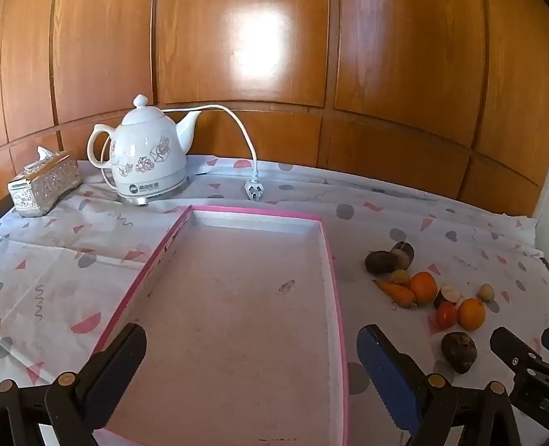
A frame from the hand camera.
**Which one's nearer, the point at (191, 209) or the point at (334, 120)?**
The point at (191, 209) sits closer.

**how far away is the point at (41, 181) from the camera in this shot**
Depth: 35.5 cm.

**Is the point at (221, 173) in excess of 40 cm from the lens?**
yes

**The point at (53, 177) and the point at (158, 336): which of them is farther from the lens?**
That would be the point at (53, 177).

